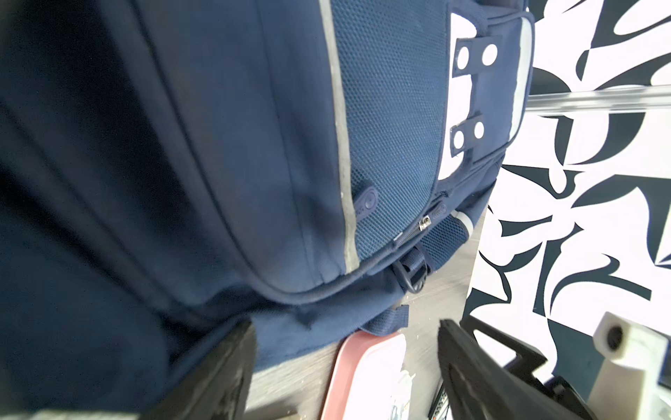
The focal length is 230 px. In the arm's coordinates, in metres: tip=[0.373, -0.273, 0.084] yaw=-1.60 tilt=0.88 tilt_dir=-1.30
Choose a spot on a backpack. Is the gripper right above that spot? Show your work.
Backpack: pixel (367, 126)
Spot straight below the gripper: (310, 315)
Gap right in the image ≈ 0.032 m
Gap up in the image ≈ 0.079 m
Image right, in the arm's axes = (cos(yaw), sin(yaw)) = (cos(-1.60), sin(-1.60)) = (-0.029, -1.000)
Image up, in the arm's axes = (-sin(yaw), cos(yaw)) = (1.000, -0.029)
Move = gap right * image right + gap up * image up = 0.032 * (-0.029, -1.000) + 0.079 * (1.000, -0.029) = (0.078, -0.034) m
New position = tip + move = (0.373, -0.273) + (0.078, -0.034) = (0.451, -0.307) m
Distance to move = sqrt(0.078^2 + (-0.034)^2) = 0.085 m
Lined up (within 0.02 m)? 0.085 >= 0.02, so no
